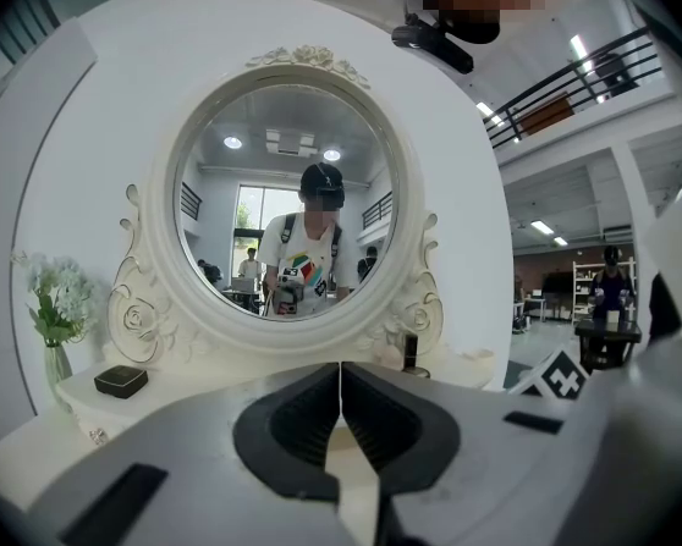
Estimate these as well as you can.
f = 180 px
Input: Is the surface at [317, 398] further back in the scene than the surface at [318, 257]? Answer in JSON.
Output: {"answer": false}
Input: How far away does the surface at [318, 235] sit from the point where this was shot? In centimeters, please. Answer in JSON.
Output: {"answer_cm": 33.7}
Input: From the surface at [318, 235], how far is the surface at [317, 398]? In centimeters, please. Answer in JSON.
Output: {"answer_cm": 29.2}
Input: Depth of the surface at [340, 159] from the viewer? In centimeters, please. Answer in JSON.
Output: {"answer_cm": 35.9}
